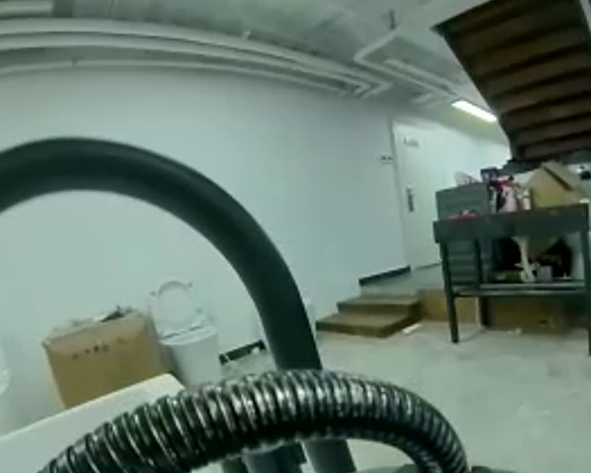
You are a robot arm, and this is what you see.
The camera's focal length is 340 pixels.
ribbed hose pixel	(x=242, y=415)
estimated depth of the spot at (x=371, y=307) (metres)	3.09
